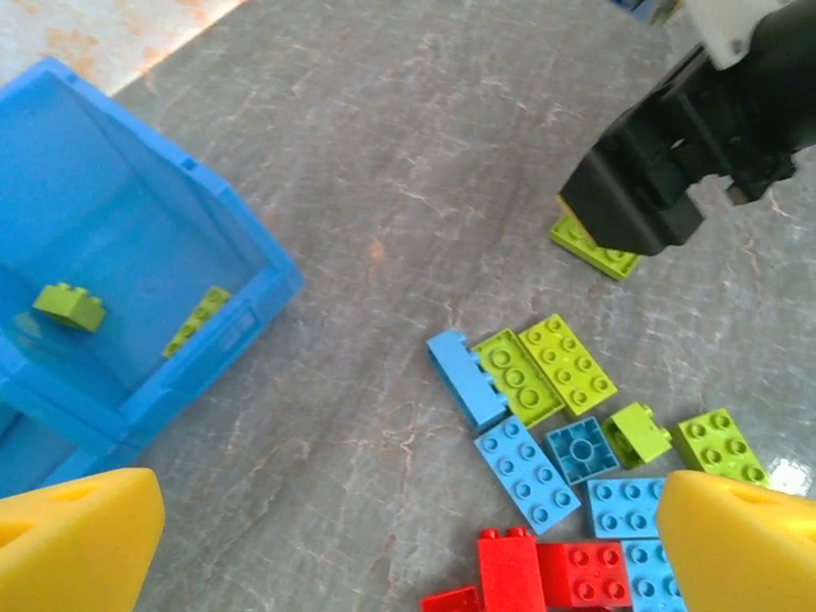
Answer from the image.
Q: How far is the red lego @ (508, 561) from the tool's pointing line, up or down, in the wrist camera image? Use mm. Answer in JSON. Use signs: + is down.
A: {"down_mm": 169}
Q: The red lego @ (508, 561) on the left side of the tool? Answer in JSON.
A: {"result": false}
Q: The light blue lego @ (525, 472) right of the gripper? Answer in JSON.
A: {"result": true}
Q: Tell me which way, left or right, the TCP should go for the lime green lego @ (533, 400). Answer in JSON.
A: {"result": "right"}
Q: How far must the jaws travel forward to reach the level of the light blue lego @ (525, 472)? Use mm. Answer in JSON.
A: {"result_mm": 158}
